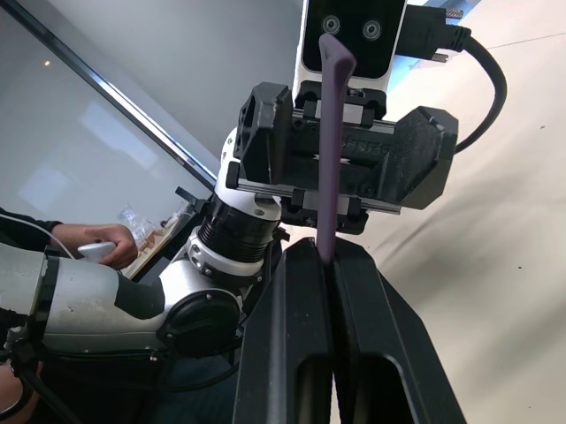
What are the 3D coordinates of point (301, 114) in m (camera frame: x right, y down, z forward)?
(0.008, -0.042, 0.148)

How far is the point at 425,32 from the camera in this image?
15.3 centimetres

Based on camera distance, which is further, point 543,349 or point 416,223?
point 416,223

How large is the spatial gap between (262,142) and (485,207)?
22.0 cm

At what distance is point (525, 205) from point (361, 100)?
0.542 ft

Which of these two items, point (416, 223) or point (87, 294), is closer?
point (87, 294)

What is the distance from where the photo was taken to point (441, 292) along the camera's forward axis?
235 millimetres

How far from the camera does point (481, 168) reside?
11.63 inches

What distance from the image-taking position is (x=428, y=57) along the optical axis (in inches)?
6.33

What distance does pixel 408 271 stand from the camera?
0.275m

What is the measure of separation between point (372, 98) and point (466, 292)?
14.8cm

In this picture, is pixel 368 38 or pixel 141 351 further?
pixel 141 351

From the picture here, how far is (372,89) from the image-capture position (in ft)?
0.494

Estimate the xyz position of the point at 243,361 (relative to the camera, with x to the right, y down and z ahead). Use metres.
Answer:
(-0.007, 0.026, 0.061)

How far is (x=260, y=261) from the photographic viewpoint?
0.982ft

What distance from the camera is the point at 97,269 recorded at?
0.885ft

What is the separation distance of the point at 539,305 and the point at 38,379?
0.303 metres
